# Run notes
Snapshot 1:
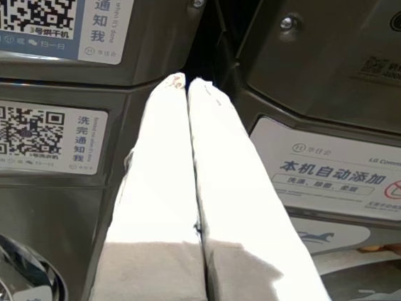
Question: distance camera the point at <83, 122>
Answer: 360 mm

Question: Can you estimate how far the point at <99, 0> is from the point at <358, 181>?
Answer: 290 mm

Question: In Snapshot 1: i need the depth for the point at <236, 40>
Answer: 382 mm

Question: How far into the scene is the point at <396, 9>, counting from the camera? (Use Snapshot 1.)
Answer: 296 mm

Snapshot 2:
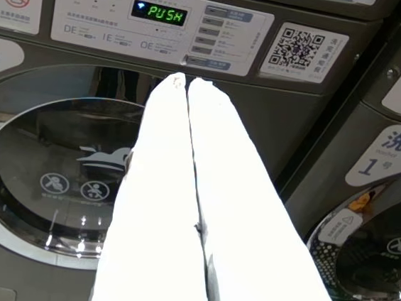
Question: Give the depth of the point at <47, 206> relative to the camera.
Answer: 882 mm

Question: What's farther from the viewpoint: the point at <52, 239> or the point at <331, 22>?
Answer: The point at <52, 239>

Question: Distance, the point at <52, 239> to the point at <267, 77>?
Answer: 554 mm

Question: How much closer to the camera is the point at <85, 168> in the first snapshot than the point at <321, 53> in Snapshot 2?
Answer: 270 mm

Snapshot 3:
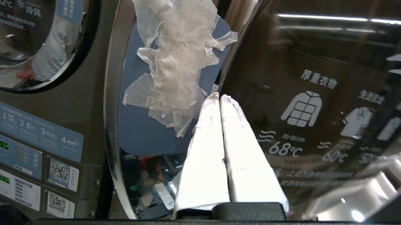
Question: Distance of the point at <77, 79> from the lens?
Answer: 496 mm

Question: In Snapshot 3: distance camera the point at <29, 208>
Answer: 667 mm

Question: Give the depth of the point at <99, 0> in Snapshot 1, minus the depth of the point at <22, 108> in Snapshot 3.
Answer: -274 mm

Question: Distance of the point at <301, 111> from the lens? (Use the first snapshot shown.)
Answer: 367 mm

